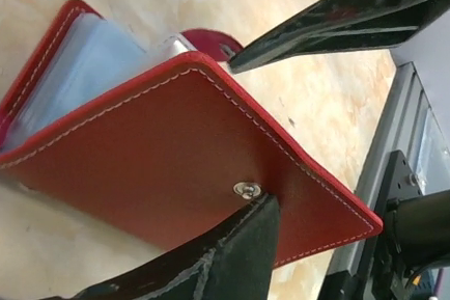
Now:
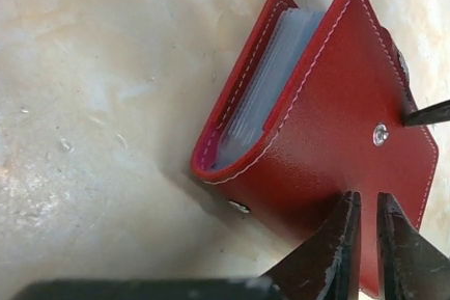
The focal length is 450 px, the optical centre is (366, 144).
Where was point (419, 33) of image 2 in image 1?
hidden
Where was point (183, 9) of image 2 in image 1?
out of view
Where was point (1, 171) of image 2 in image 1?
out of view
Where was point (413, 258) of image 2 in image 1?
on the gripper
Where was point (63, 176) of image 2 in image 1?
out of view
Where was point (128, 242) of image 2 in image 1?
out of view
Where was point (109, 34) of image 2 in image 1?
out of view
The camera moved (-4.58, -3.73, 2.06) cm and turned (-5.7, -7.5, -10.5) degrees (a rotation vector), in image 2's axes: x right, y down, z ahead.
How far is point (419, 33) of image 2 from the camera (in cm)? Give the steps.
In image 1: hidden, so can't triangulate
Depth ≈ 26.8 cm
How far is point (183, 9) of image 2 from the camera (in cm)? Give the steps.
In image 1: out of view, so can't triangulate
Depth ≈ 12.2 cm
